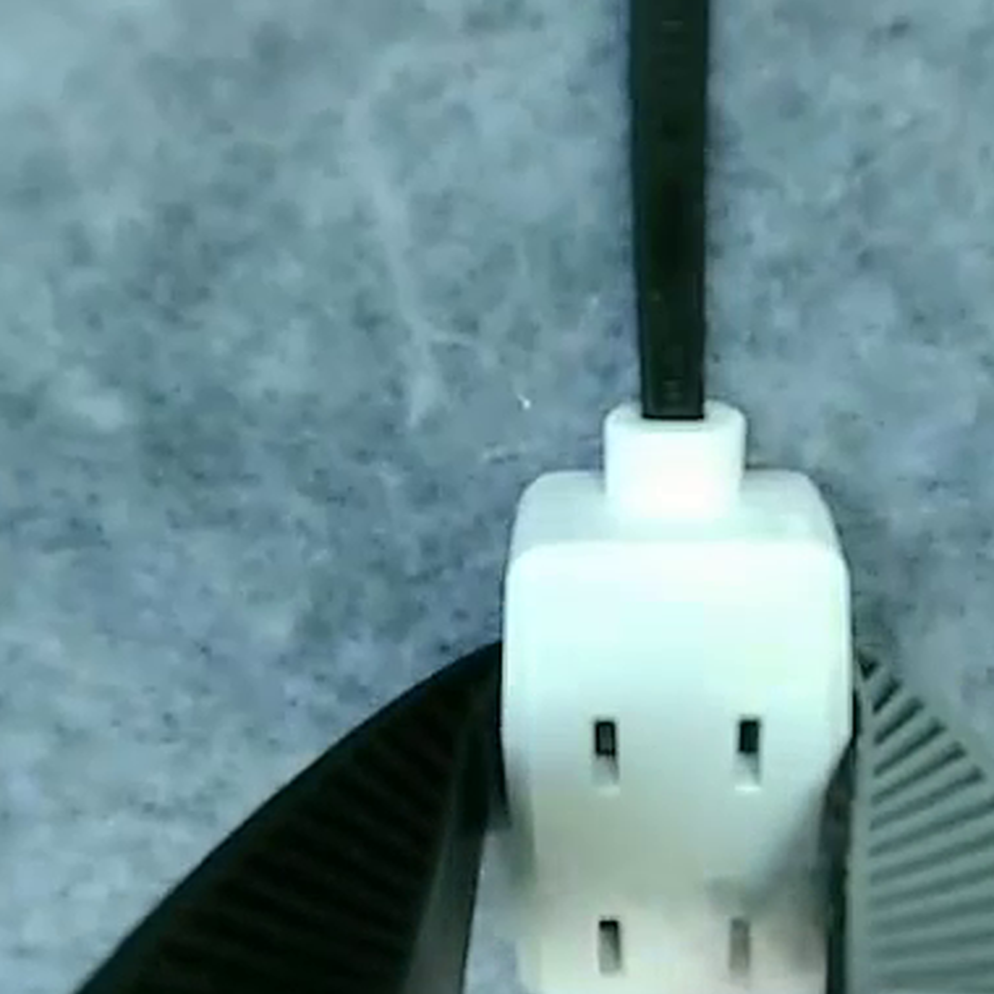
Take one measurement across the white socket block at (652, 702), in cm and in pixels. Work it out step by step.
True size ~ 3.1 cm
Endpoints: (503, 702), (848, 702)
Size in the image = 848 - 503 = 345 px
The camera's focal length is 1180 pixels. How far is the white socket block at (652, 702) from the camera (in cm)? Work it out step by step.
Distance from the camera = focal length * true size / size in the image = 1180 * 3.1 / 345 = 10.6 cm
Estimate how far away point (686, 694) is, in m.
0.106
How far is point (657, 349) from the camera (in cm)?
10.6
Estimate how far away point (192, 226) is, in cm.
10.1
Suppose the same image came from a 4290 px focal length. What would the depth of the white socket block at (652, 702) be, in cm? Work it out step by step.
Distance from the camera = focal length * true size / size in the image = 4290 * 3.1 / 345 = 38.5 cm
